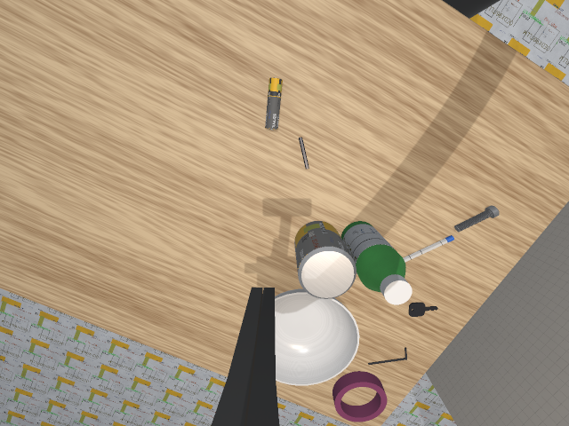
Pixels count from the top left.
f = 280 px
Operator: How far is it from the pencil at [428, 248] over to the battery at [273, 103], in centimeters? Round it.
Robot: 33
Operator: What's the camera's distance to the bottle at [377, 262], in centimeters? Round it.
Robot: 33
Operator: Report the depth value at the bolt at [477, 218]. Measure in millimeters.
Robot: 428
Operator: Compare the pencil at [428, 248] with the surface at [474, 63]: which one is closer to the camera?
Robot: surface at [474, 63]
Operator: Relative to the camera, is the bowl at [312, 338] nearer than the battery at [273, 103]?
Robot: no
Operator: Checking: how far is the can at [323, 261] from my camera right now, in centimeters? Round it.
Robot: 34
